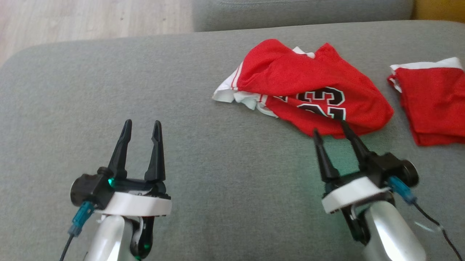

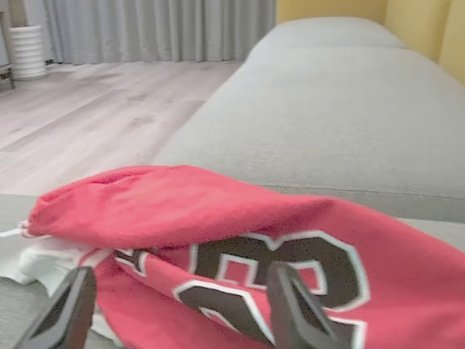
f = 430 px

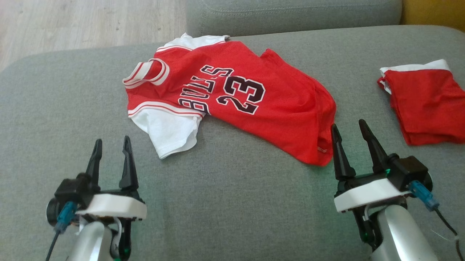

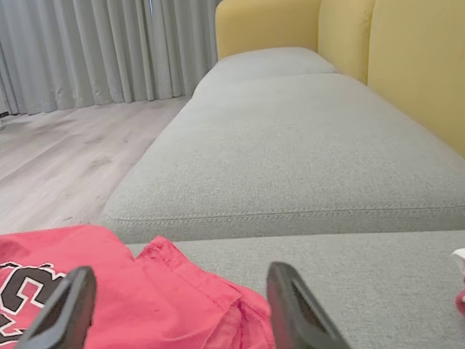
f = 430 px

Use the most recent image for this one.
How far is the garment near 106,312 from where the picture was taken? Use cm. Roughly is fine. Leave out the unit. 26
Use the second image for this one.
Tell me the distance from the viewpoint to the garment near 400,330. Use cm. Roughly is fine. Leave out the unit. 15
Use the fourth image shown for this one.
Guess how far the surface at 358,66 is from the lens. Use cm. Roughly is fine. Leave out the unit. 161
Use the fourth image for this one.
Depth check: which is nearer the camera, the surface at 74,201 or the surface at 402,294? surface at 402,294
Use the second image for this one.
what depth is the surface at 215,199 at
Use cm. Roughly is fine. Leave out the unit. 21
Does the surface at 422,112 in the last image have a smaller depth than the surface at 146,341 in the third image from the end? no
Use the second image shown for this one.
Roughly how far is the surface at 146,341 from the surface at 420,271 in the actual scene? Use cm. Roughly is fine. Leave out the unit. 12
